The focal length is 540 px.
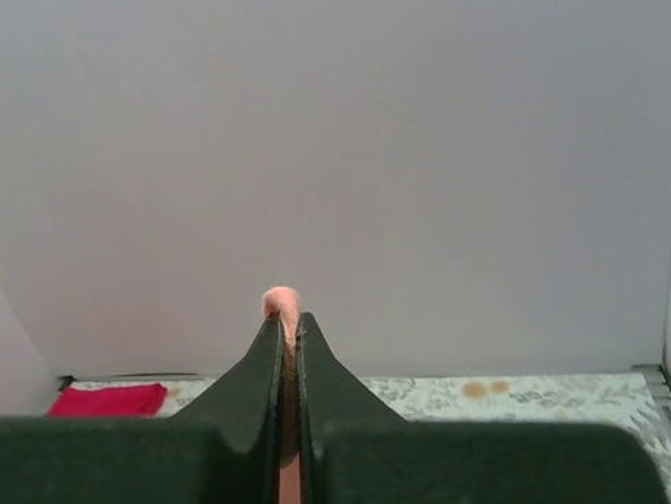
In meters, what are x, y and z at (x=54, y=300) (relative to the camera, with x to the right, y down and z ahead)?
(-0.579, 0.099, 1.066)

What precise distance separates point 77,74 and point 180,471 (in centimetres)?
90.8

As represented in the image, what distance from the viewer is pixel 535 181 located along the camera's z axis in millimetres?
759

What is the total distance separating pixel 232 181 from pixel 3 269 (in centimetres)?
56.4

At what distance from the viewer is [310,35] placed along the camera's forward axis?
712mm

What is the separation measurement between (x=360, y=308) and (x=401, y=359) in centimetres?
12.4

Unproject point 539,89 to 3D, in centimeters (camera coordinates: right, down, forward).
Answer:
(25.7, -20.4, 69.7)

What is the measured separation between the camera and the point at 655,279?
31.64 inches

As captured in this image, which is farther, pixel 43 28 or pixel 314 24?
pixel 43 28

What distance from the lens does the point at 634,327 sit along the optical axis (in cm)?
85.0

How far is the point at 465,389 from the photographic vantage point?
2.971 ft

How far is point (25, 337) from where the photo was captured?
1.116 meters

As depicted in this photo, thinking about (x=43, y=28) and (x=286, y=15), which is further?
(x=43, y=28)

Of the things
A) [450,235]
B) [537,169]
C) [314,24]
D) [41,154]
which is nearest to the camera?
[314,24]

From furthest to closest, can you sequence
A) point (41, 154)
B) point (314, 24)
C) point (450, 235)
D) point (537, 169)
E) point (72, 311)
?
point (72, 311)
point (41, 154)
point (450, 235)
point (537, 169)
point (314, 24)

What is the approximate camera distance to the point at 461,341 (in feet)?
3.010

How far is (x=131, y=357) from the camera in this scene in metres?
1.118

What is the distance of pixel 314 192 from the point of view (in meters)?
0.832

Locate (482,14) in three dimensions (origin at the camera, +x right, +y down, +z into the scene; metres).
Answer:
(0.177, -0.287, 0.664)

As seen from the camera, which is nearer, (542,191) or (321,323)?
(542,191)

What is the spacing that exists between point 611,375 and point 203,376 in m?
0.731

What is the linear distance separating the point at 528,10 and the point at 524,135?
154 millimetres

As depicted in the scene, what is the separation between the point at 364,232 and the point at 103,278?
52.6 centimetres
